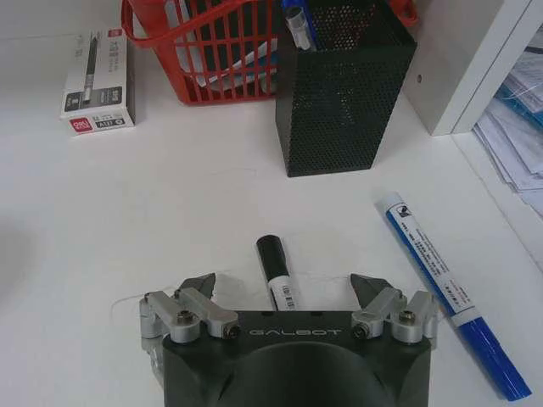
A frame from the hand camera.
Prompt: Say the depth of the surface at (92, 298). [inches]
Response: ~8.4 in

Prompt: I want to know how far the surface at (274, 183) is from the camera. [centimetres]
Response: ~26.5 cm

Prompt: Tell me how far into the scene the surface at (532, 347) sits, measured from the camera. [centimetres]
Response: ~19.5 cm

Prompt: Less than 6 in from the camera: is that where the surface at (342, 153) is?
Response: no

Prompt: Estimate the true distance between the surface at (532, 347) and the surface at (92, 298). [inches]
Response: ~10.8 in

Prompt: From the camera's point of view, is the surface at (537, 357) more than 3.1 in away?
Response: yes

